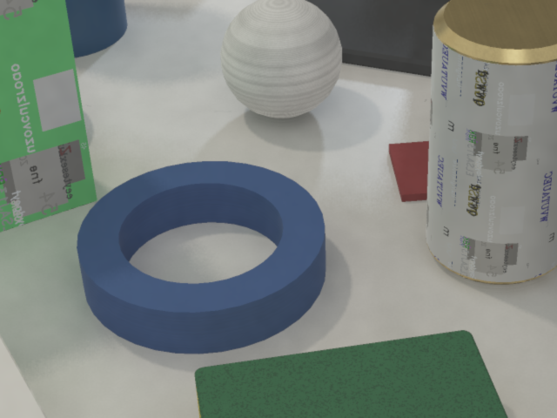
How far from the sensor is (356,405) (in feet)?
1.536

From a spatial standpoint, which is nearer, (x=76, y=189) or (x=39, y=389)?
(x=39, y=389)

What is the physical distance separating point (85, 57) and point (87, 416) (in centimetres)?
30.7

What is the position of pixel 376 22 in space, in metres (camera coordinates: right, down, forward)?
(0.060, -0.114, 0.754)

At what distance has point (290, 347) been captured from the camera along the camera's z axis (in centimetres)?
53.8

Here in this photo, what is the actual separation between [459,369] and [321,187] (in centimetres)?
17.6

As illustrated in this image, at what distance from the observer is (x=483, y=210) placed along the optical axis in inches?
21.20

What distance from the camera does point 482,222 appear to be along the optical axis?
543 millimetres

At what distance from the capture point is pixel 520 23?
51.1cm

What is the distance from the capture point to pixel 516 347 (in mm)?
532

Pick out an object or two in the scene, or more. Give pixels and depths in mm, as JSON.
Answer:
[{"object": "can", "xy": [505, 135], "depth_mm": 513}, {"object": "ball", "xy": [281, 57], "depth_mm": 644}]

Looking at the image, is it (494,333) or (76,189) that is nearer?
(494,333)

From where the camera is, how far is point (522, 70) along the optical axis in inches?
19.47

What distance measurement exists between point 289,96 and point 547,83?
0.608 feet

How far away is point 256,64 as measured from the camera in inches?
25.47

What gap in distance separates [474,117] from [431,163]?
0.152 ft

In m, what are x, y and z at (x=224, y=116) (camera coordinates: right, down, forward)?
(-0.030, -0.052, 0.693)

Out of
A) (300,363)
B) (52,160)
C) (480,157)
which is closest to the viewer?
(300,363)
